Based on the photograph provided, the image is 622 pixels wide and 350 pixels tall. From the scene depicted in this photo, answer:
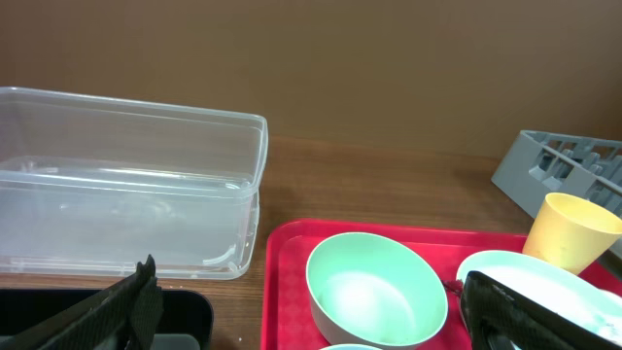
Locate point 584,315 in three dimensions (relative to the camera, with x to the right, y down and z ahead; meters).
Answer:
(0.282, 0.144, 0.323)

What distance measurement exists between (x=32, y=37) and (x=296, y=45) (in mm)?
424

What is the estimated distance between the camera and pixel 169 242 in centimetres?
29.4

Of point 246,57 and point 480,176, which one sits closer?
point 246,57

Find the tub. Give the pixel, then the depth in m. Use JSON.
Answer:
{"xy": [127, 185], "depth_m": 0.243}

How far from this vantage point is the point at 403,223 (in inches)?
16.89

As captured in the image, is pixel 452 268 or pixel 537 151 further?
pixel 537 151

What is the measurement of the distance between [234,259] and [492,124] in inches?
23.17

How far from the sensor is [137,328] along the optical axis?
84 mm

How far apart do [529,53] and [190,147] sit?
0.61m

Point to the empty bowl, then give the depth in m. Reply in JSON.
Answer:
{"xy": [377, 290], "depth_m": 0.315}

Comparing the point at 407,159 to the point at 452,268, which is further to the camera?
the point at 407,159

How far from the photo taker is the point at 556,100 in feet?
2.07

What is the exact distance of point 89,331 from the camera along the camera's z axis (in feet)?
0.22

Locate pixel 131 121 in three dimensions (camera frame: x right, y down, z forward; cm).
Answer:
(-22.7, -7.0, 39.6)

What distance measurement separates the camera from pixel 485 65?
22.90 inches

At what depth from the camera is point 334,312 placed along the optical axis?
0.937ft

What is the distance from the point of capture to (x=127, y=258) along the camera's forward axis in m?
0.29

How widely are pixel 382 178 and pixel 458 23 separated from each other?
300 mm
